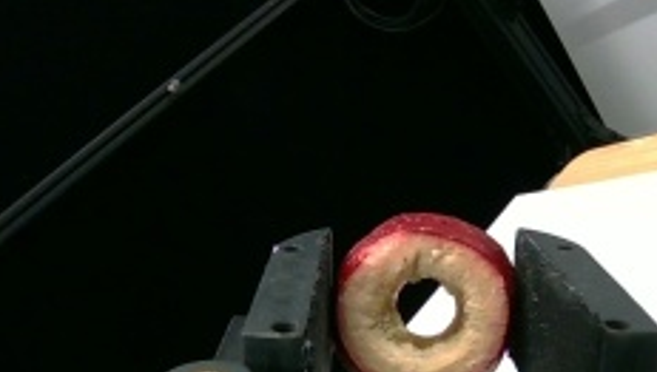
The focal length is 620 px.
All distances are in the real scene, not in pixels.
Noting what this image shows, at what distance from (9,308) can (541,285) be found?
1.292m

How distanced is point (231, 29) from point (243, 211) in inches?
15.26

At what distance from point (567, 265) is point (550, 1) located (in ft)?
5.858

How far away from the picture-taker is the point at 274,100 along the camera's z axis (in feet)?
4.582

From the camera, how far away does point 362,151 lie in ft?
4.773

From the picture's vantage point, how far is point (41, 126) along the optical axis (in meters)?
1.232

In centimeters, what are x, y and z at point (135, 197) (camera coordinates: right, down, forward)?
(-38.8, 2.5, 128.0)

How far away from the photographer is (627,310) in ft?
0.232

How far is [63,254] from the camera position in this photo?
1229 millimetres

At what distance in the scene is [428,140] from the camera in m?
1.516

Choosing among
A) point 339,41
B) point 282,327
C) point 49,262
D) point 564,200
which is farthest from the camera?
point 339,41

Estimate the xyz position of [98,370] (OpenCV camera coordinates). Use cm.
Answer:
(-45.7, 36.9, 123.2)

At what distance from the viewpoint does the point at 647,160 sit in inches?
21.39

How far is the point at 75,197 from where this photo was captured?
124.2 cm

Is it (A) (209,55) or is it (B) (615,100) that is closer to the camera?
(A) (209,55)

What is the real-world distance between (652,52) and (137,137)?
126.8cm

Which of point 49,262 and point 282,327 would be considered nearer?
point 282,327

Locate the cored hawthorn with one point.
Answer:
(425, 302)
